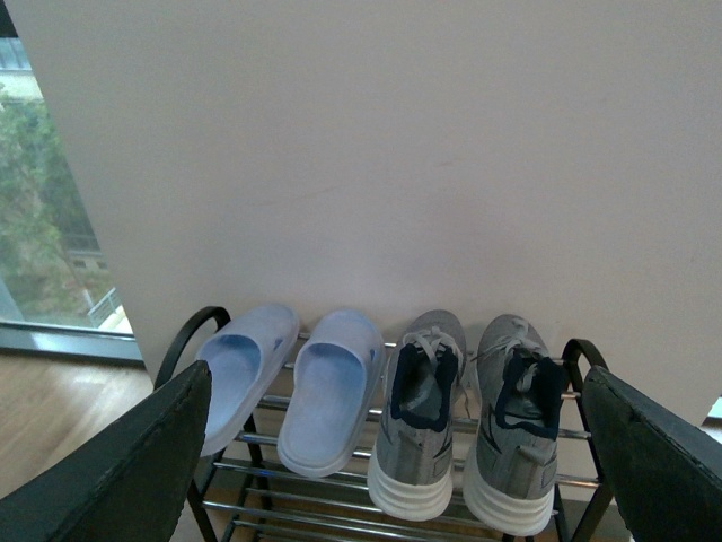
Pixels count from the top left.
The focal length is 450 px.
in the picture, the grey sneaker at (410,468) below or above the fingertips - below
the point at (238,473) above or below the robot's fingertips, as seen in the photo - below
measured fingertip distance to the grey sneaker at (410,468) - 34 centimetres
